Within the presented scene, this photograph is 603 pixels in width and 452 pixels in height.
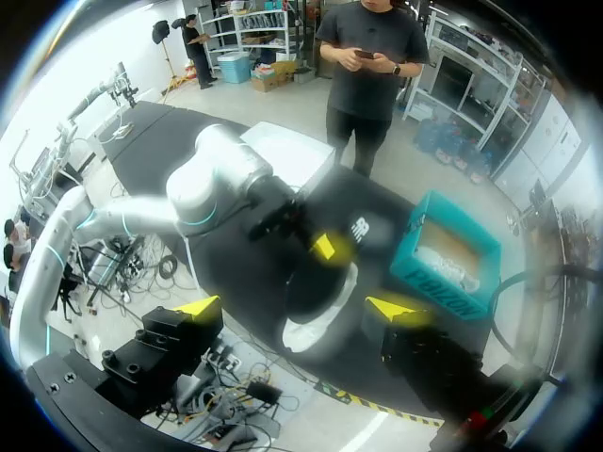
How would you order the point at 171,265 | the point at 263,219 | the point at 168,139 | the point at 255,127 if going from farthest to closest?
the point at 171,265
the point at 168,139
the point at 255,127
the point at 263,219

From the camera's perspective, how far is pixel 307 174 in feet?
2.126

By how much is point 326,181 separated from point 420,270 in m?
0.475

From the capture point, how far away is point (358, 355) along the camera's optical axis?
477 millimetres

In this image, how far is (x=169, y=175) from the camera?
0.816 m

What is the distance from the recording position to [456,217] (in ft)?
1.804

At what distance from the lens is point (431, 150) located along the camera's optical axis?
1.852m

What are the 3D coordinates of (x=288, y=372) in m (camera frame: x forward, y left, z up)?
(0.980, 0.039, -0.879)

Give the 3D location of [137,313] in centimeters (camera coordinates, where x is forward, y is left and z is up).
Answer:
(119.8, 137.0, -73.6)

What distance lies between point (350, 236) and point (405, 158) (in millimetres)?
2057

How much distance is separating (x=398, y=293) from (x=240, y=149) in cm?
60.8

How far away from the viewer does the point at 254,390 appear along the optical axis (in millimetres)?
895

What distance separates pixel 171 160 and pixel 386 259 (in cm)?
110.3

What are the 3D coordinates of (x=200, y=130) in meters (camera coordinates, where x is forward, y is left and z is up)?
(0.969, 0.556, 0.573)

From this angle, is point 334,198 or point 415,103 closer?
point 334,198

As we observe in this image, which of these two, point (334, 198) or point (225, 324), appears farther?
point (225, 324)

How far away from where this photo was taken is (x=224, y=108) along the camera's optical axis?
8.182 ft

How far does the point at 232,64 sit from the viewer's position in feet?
8.152

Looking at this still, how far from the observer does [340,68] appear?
687 mm

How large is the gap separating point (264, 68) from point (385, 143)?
86.13 inches

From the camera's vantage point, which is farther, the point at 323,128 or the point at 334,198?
the point at 323,128

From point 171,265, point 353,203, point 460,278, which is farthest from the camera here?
point 171,265

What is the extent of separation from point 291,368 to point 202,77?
4798 mm
